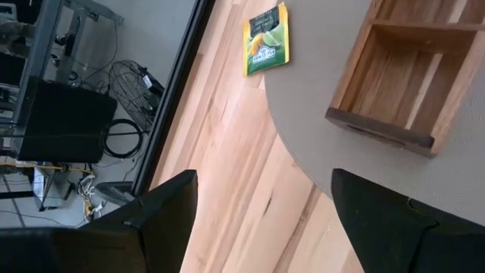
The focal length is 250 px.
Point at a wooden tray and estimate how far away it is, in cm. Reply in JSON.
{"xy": [414, 61], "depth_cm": 20.4}
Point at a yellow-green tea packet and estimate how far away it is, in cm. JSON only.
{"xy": [267, 39], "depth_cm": 29.4}
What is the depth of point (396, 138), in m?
0.155
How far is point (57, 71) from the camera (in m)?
2.244
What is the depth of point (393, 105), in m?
0.209
